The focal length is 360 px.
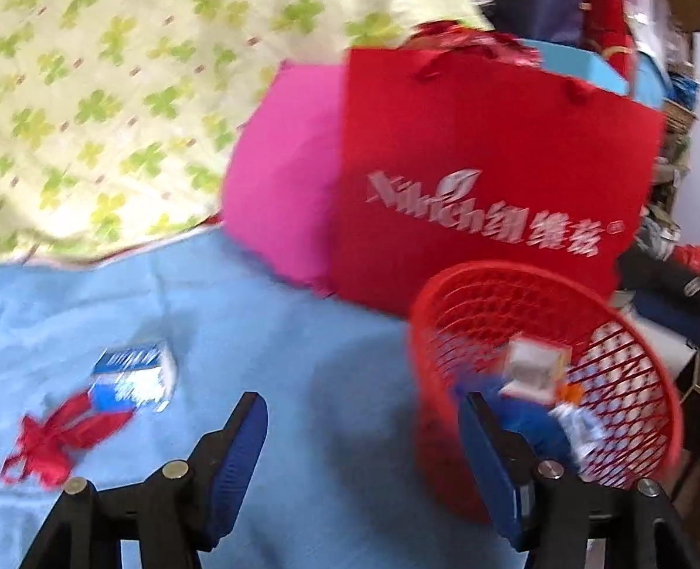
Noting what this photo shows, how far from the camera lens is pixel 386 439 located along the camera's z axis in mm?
311

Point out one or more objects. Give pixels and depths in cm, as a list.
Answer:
- small blue-white box (135,379): 31.1 cm
- blue cloth (302,349): 41.3 cm

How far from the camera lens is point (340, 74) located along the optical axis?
49.8cm

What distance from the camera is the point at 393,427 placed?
12.72 inches

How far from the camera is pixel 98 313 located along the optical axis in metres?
0.46

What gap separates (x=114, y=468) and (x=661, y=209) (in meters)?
2.28

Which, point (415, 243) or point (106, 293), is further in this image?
point (106, 293)

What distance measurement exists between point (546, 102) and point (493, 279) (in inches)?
6.77

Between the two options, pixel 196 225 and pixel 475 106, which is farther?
pixel 196 225

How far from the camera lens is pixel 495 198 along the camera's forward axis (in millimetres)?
314

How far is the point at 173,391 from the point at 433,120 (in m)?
0.38

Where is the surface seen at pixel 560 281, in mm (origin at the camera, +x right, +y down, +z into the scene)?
(206, -5, 312)

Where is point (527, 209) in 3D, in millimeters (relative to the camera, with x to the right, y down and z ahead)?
(168, -73, 309)

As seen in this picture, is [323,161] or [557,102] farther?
[323,161]

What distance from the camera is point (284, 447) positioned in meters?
0.30

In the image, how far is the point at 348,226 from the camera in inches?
17.06

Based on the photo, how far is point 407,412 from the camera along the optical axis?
1.115ft

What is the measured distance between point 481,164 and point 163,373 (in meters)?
0.37
